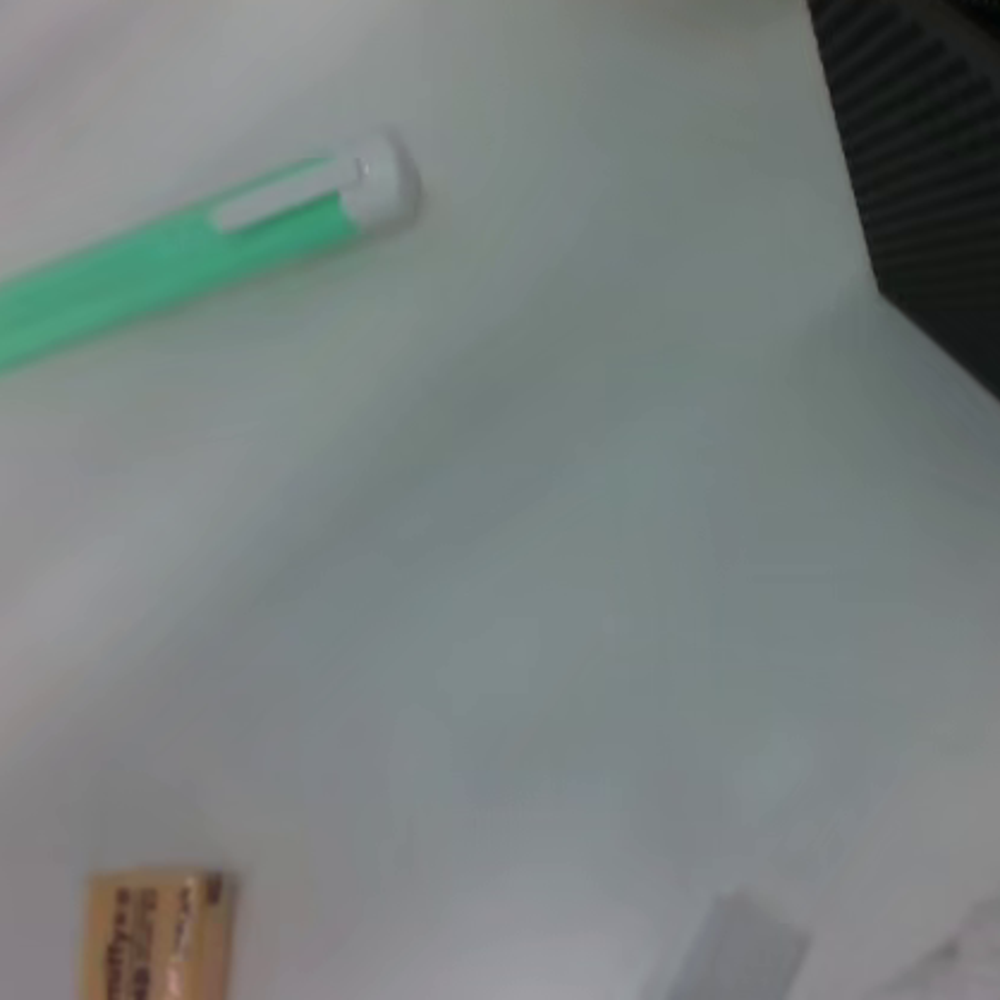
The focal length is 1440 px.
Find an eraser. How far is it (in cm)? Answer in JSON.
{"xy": [161, 931], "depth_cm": 23.3}
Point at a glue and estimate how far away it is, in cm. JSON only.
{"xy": [106, 285], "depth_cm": 28.0}
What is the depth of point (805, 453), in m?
0.242
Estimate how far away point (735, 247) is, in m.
0.256
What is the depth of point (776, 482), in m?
0.241
